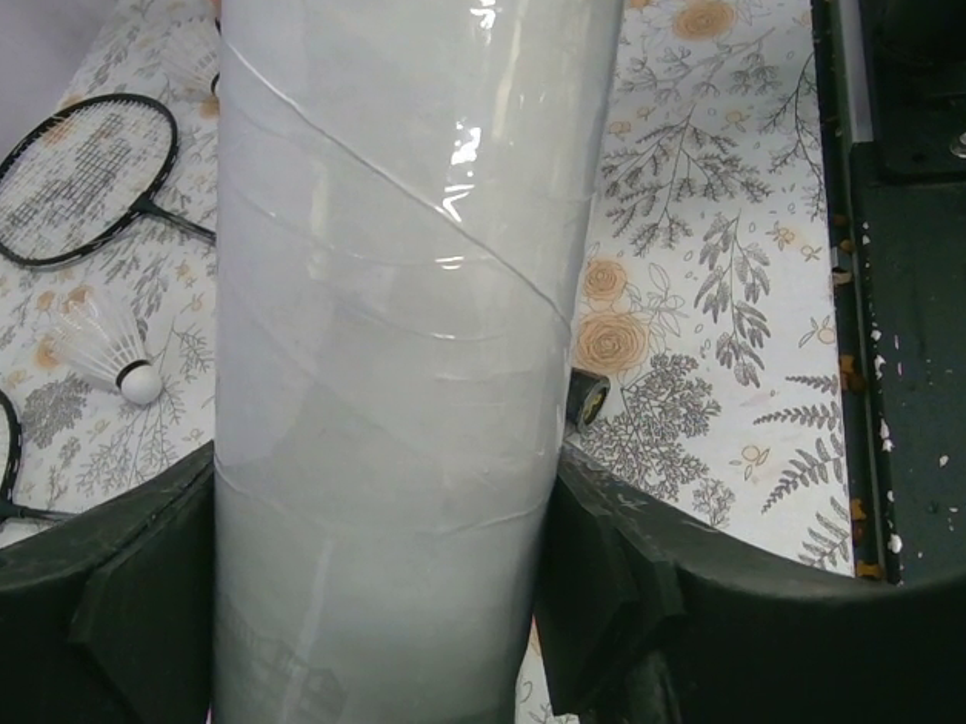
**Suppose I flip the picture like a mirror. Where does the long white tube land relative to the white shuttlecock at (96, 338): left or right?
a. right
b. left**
b

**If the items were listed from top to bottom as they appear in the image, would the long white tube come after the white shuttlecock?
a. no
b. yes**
a

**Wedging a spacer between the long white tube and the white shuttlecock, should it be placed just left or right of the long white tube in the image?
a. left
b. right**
a

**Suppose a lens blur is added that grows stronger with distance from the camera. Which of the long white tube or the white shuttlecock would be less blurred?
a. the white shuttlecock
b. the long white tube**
b

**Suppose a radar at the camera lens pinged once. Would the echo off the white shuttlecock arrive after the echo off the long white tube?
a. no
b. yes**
b

